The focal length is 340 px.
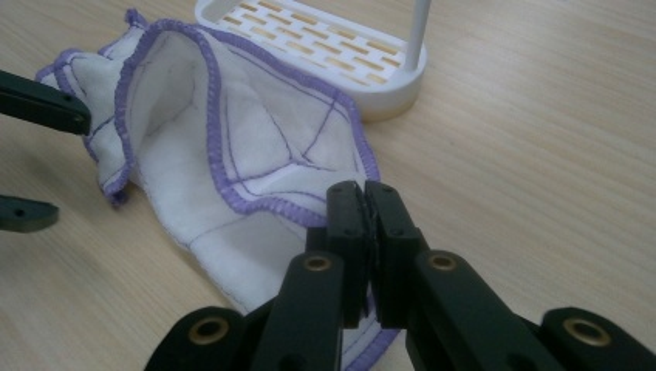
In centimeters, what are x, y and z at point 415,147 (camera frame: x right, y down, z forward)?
(5.2, -2.3, 19.7)

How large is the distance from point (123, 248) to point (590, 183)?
0.252 m

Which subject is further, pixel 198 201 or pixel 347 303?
pixel 198 201

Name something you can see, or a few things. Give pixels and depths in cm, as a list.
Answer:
- white cloth (232, 170): 15.8 cm

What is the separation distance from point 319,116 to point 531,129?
12.7cm

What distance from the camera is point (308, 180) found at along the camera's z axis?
15.1 centimetres

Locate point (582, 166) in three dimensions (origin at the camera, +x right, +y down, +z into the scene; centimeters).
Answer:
(14.3, -1.2, 18.6)

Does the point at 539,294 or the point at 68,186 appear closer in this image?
the point at 539,294

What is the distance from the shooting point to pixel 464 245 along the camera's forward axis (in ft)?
0.548

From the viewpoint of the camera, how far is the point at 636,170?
0.183 meters

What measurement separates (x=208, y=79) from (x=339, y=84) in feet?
0.230

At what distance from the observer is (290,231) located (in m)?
0.149

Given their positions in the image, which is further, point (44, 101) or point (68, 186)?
point (68, 186)

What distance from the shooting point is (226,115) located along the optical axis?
16.5 cm

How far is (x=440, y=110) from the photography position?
0.209m

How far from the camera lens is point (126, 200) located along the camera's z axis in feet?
0.617

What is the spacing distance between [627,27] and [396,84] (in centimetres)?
19.2

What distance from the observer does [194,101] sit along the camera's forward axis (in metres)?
0.171
